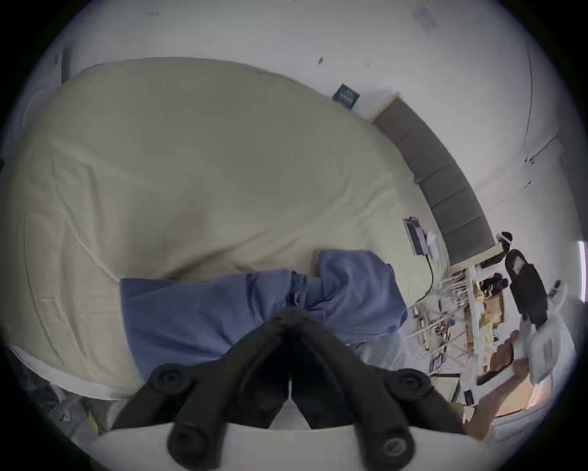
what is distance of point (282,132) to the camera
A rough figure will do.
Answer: 39 cm
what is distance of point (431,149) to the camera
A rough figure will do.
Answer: 70 cm
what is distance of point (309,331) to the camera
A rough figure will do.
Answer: 8 cm
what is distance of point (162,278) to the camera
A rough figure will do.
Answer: 16 cm
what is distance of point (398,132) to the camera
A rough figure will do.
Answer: 87 cm
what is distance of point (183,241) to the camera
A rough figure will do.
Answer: 19 cm
